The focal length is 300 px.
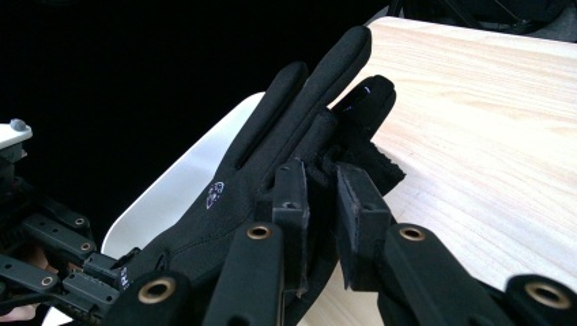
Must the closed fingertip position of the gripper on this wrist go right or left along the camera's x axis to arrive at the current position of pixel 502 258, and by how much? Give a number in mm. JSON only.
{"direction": "right", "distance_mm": 170}

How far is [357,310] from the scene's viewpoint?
0.273 meters

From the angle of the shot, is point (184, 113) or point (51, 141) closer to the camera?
point (51, 141)

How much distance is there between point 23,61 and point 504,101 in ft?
2.910

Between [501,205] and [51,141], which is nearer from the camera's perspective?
[501,205]

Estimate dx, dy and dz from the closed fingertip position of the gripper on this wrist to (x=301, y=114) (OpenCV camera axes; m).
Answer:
(-0.003, -0.026, 0.010)

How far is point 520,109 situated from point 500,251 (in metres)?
0.159

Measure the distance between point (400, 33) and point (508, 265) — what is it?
0.365 m

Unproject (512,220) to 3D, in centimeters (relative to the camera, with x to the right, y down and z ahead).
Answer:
(19.6, 5.1, 25.6)

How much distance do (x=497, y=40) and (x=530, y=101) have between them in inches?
4.37

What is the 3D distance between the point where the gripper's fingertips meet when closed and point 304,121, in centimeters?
2.5

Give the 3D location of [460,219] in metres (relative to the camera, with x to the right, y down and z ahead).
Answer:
(0.162, 0.053, 0.276)

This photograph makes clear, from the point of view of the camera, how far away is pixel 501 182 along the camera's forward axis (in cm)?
27.7

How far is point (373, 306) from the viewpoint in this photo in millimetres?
268

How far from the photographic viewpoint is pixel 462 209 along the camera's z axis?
280mm

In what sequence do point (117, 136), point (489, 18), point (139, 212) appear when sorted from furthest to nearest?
point (489, 18) → point (117, 136) → point (139, 212)

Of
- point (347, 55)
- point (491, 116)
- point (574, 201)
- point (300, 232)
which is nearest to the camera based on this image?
point (300, 232)

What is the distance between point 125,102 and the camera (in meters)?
0.797

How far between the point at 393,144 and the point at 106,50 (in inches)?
28.89

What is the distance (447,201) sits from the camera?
0.290 m

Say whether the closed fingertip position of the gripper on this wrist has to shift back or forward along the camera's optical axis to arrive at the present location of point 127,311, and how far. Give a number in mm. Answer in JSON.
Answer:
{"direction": "back", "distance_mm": 63}

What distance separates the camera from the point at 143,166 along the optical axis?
891mm

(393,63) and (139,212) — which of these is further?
(393,63)

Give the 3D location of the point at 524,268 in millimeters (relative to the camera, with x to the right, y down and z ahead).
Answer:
(189, 84, 235)

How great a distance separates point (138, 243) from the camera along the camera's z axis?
0.374 meters

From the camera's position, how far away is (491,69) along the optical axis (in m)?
0.350

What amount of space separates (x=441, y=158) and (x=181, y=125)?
78.6cm
